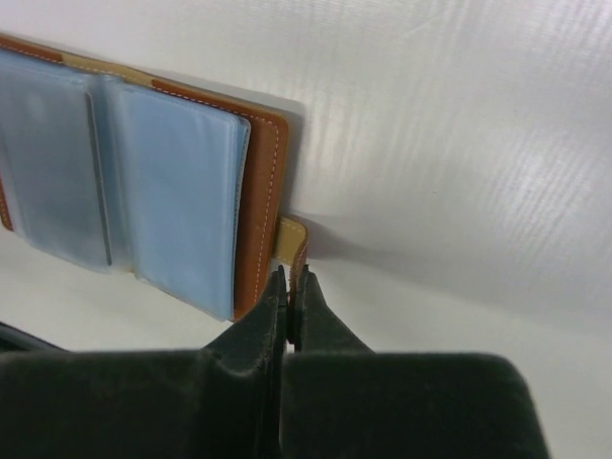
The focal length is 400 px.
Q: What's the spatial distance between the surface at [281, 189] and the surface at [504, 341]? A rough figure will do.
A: 11cm
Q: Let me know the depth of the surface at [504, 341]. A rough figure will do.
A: 16cm
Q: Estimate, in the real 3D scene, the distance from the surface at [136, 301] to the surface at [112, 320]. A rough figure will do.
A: 3cm
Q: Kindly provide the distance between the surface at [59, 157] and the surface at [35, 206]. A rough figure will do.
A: 4cm
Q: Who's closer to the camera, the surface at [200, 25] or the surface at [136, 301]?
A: the surface at [200, 25]
